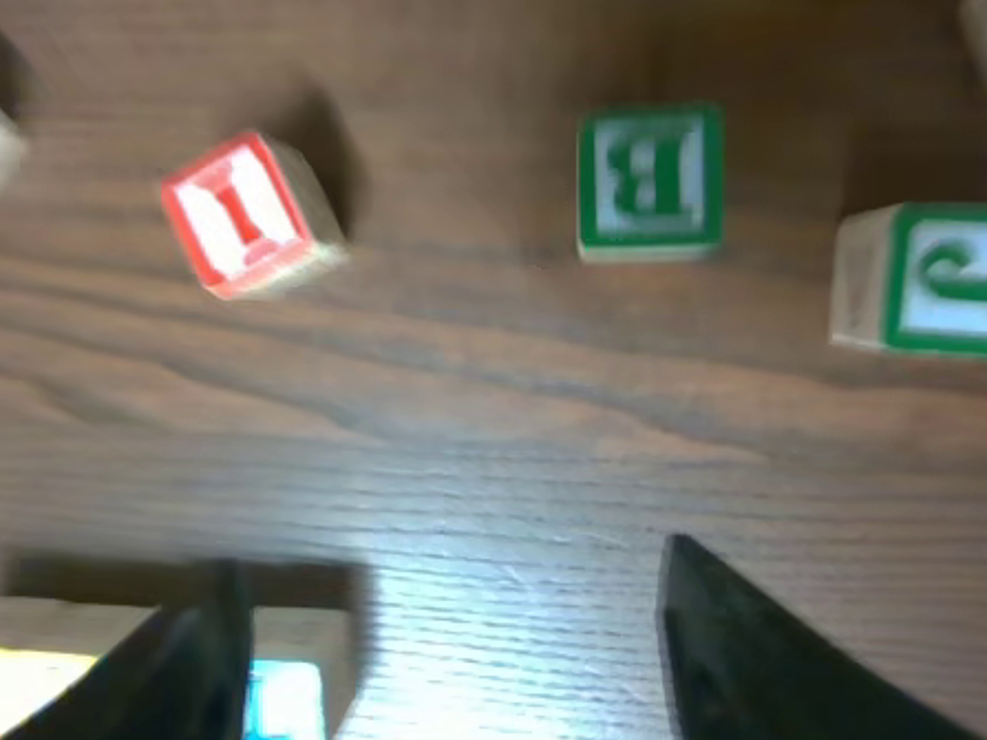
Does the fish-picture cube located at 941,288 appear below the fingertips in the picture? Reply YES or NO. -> NO
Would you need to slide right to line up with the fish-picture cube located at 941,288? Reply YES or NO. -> YES
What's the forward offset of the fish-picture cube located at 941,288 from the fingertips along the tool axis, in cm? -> 6.8 centimetres
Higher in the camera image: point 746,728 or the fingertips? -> the fingertips
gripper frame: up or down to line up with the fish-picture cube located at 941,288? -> up
